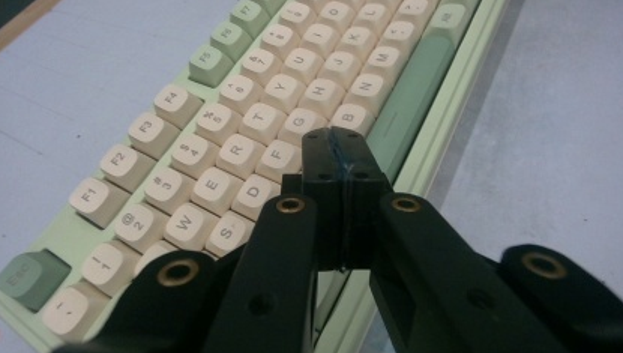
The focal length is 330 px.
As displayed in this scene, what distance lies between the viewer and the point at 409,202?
0.265 feet

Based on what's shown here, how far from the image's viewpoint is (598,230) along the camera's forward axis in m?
0.125

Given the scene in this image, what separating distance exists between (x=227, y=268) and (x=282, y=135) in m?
0.084

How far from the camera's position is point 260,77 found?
0.525 ft

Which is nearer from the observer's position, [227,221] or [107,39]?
[227,221]

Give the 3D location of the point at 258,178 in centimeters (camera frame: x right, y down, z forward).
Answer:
(-2.2, 0.1, 13.4)

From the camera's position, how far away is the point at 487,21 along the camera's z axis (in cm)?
16.3

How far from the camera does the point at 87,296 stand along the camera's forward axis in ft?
0.395

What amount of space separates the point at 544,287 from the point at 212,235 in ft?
0.345

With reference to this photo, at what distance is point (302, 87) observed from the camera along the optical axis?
0.157 meters

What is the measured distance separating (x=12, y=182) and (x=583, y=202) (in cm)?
31.4

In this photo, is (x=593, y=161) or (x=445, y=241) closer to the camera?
(x=445, y=241)

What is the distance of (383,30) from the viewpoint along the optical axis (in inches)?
6.63

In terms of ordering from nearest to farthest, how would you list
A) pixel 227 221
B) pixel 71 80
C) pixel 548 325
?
pixel 548 325 → pixel 227 221 → pixel 71 80

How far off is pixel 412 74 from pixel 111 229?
14.8 cm

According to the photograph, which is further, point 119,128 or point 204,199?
point 119,128

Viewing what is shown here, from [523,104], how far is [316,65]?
4.08 inches

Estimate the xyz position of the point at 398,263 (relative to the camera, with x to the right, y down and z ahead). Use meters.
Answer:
(0.018, 0.018, 0.069)

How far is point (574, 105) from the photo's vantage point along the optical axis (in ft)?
0.501

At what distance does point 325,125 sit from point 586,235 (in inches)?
4.44

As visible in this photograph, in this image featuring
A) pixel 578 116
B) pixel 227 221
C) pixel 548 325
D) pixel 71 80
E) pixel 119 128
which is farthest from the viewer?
pixel 71 80

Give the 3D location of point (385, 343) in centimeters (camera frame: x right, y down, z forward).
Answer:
(2.8, 6.3, 12.2)

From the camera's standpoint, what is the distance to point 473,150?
15.3 centimetres
